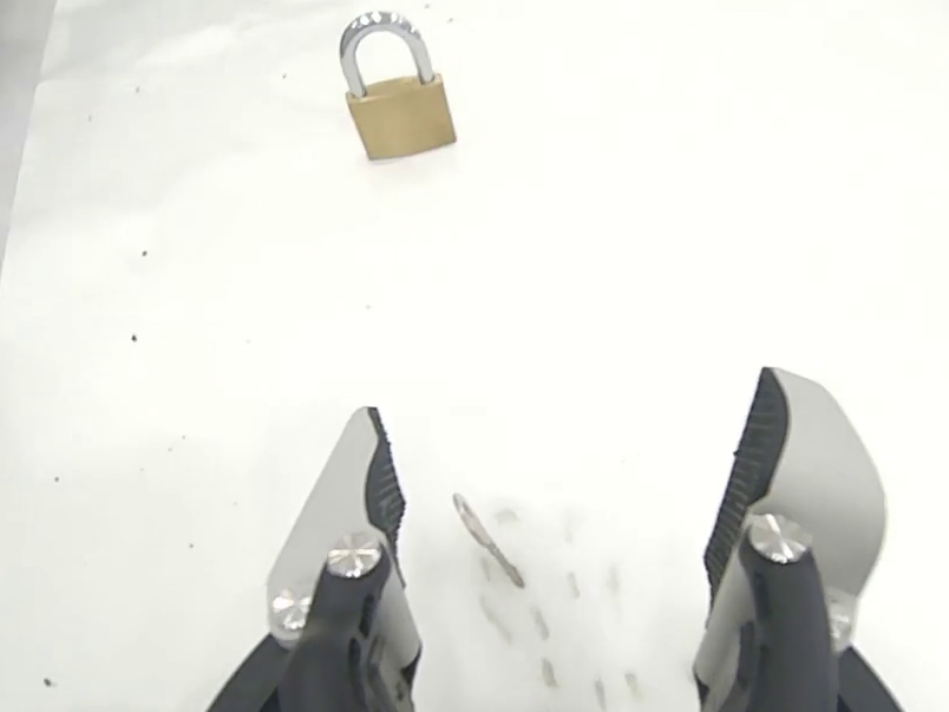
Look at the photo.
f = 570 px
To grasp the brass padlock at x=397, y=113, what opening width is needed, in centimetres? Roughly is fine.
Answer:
4 centimetres.
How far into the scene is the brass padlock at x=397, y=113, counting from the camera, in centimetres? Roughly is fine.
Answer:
26 centimetres.
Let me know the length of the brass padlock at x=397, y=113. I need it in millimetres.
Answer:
61 millimetres.
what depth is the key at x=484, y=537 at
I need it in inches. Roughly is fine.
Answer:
7 inches.
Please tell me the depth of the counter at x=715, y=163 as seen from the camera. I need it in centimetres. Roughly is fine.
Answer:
26 centimetres.
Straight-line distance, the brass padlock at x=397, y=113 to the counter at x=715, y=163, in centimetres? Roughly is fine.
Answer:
15 centimetres.
